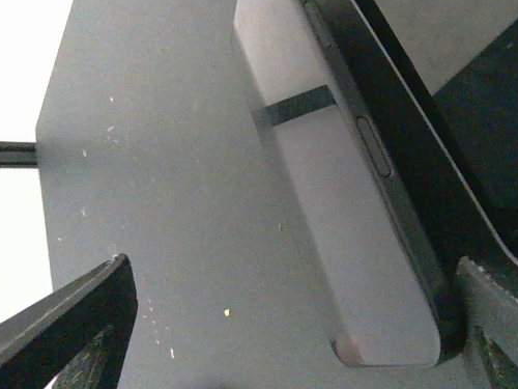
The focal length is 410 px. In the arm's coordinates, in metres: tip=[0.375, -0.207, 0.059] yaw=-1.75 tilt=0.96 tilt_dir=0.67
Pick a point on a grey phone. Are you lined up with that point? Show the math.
Grey phone: pixel (311, 150)
Where the gripper would land, going straight down: (361, 270)
Offset right in the image ≈ -0.018 m
Offset up in the image ≈ 0.034 m
Image right, in the arm's axes = (cos(yaw), sin(yaw)) = (cos(-1.75), sin(-1.75)) = (-0.178, -0.984)
Image up, in the arm's axes = (-sin(yaw), cos(yaw)) = (0.984, -0.178)
Move = offset right × image right + offset up × image up = -0.018 × (-0.178, -0.984) + 0.034 × (0.984, -0.178) = (0.037, 0.012) m
Goal = tip + move = (0.375, -0.207) + (0.037, 0.012) = (0.412, -0.195) m
Length of the move = √(0.037² + 0.012²) = 0.039 m
Lined up (within 0.02 m)? 0.039 ≥ 0.02, so no
